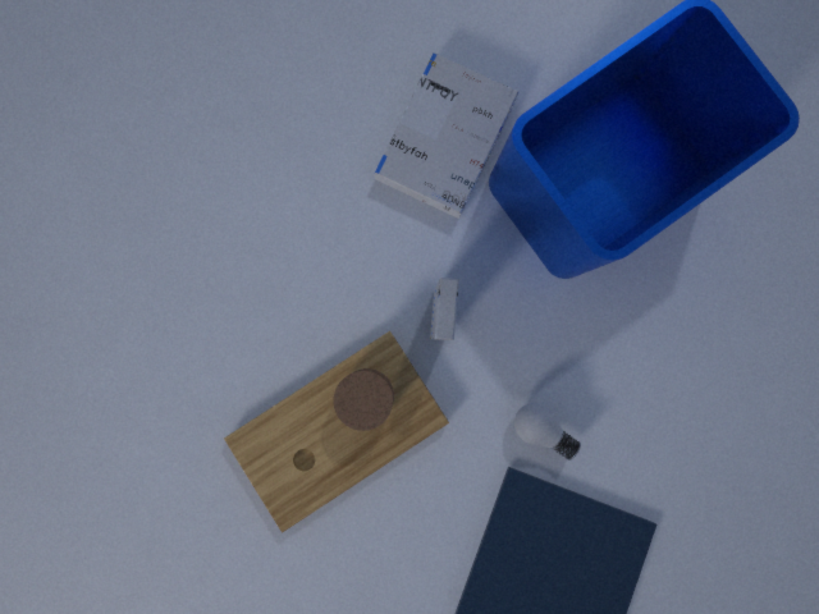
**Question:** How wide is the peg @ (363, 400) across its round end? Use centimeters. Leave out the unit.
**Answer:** 3.0

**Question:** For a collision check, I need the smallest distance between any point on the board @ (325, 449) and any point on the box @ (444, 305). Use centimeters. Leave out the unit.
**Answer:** 1.6

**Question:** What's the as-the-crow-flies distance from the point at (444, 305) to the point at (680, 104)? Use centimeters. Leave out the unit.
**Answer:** 18.2

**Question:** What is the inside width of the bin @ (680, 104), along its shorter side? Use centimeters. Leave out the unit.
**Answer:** 7.0

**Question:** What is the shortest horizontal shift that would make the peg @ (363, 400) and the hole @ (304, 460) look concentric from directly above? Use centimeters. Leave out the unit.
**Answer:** 4.8

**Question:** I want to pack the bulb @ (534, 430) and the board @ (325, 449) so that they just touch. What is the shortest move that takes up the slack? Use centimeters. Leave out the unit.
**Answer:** 3.5

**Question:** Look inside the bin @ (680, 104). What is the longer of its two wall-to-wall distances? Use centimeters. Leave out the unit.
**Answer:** 10.5

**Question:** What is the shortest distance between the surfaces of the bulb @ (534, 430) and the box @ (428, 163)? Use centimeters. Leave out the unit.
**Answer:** 11.0

